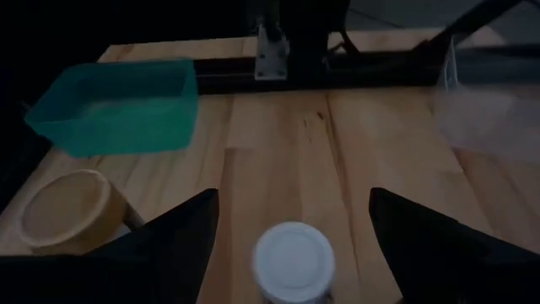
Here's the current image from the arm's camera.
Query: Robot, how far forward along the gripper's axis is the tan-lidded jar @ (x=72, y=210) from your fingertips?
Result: About 0.056 metres along the axis.
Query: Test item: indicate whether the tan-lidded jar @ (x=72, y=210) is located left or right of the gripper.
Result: Left, that's it.
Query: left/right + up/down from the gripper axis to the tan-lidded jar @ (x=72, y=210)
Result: Move the gripper 0.140 metres left and 0.039 metres down.
